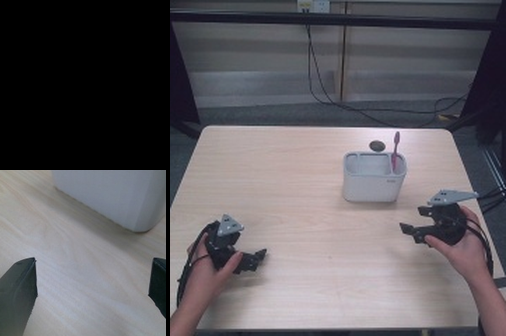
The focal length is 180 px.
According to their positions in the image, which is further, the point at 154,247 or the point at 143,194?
the point at 154,247

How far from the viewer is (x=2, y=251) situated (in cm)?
19.2

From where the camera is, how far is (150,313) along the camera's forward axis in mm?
157

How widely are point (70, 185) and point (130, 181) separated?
0.273 ft

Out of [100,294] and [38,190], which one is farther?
[38,190]

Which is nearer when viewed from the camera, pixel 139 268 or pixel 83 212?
pixel 139 268

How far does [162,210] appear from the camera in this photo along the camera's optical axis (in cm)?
17.7

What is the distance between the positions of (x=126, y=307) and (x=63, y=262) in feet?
0.242

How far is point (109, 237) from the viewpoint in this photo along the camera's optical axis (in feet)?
0.656

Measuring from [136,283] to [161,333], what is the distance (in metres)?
0.046

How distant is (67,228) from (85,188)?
0.047 m

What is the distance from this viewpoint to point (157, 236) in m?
0.200

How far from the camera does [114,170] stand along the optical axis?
15.7cm

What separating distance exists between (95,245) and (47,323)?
0.091m

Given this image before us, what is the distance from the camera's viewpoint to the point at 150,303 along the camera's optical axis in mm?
162

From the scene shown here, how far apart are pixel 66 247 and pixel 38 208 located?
2.77 inches

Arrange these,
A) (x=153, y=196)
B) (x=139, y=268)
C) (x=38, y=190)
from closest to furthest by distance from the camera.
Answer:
(x=153, y=196)
(x=139, y=268)
(x=38, y=190)

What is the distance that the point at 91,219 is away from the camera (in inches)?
8.44

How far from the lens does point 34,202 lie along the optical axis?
23.1 cm

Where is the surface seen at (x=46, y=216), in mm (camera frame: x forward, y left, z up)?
(217, 43, 43)

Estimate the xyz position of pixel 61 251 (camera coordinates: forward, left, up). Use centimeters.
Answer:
(19.1, 2.2, 0.2)

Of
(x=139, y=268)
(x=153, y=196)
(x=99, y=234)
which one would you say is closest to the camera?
(x=153, y=196)

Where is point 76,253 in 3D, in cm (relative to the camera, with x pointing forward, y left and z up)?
(19.0, 0.7, 0.0)
